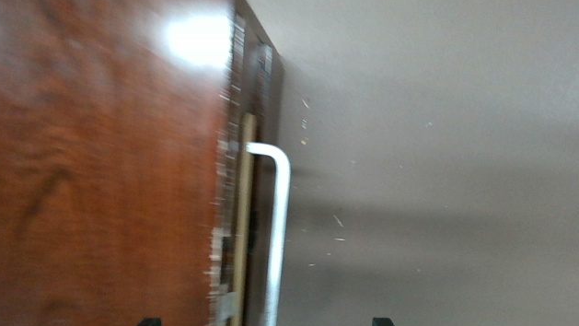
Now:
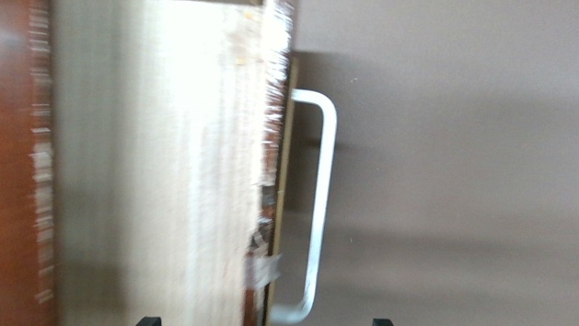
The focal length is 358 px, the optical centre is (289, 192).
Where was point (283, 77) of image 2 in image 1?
moved
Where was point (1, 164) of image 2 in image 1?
[177, 243]
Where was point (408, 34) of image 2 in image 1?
[482, 83]
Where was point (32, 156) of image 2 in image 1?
[209, 237]
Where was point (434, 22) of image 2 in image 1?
[506, 72]
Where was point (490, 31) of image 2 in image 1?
[558, 82]
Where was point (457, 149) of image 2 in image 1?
[520, 189]
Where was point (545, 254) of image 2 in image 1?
out of view
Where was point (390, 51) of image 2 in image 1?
[464, 98]
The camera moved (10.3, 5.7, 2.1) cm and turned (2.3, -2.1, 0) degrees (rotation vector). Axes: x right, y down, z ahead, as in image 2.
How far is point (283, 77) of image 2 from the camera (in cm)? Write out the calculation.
Match in image 1: it moved, so can't triangulate
Estimated depth ≈ 20.4 cm
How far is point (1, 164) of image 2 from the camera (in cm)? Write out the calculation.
Match in image 1: (177, 243)
Lens distortion: small
Corrected for the turn = (177, 243) rotated by (-2.3, 2.1, 0) degrees = (191, 257)
Shift in x = 191 − 1 = 190 px
Pixels from centre = 191 − 289 = -98 px
Depth = (focal length × move right − pixels from centre × move ahead) / shift = (358 × 10.3 − (-98) × 2.1) / 190 = (3687.4 − (-205.8)) / 190 = 3893.2 / 190 = 20.5 cm
